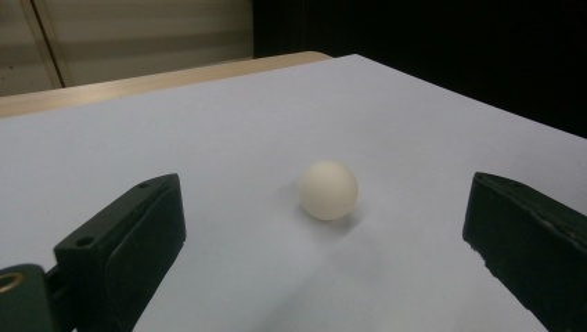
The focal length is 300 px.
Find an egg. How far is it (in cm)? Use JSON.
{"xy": [328, 190], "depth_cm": 18.4}
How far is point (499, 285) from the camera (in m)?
0.18
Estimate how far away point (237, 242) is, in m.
0.18
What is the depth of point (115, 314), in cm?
5.5
